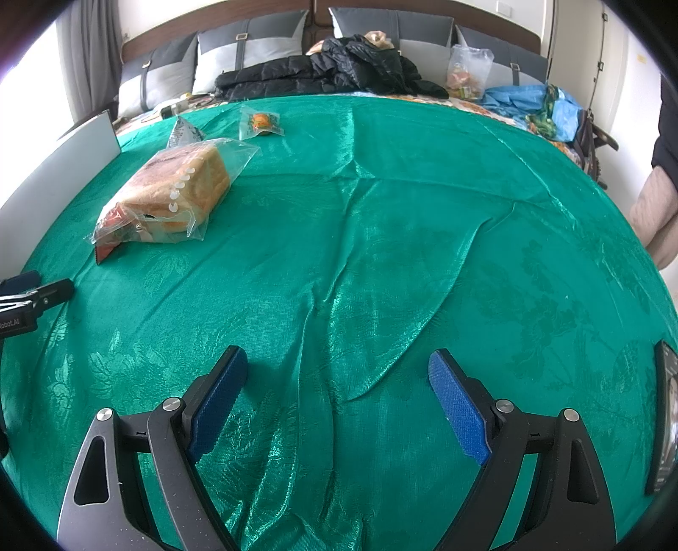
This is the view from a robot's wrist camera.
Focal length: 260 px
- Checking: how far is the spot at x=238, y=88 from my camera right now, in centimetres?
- Approximately 72.0 cm.
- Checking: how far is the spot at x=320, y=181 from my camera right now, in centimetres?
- Approximately 21.2 cm.
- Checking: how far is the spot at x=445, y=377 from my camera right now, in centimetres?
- Approximately 9.4 cm.
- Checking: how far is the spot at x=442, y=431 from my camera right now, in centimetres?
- Approximately 9.6 cm.
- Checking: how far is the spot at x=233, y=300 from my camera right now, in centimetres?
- Approximately 14.0 cm.
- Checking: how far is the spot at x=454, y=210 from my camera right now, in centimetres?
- Approximately 19.0 cm.
